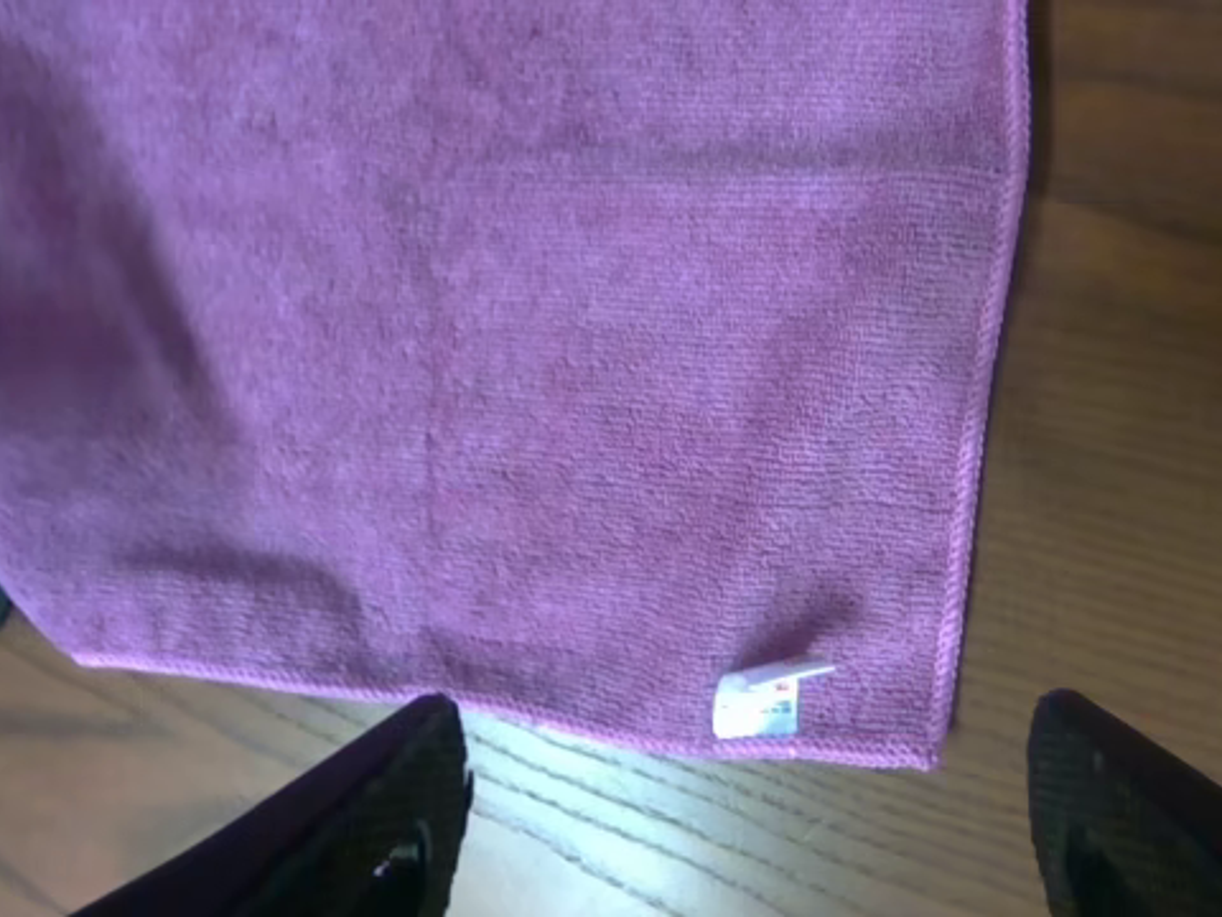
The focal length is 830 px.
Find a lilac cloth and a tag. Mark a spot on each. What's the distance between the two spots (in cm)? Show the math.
Lilac cloth: pixel (474, 345), depth ≈ 21.2 cm
Tag: pixel (757, 691), depth ≈ 19.8 cm
Offset in the image plane ≈ 11.2 cm
Depth offset = 21.2 − 19.8 = 1.4 cm
Total distance = √(offset in the image plane² + depth offset²) = √(11.2² + 1.4²) = 11.3 cm
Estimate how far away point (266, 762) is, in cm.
23.9
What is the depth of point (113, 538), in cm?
22.1
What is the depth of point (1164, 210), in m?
0.18
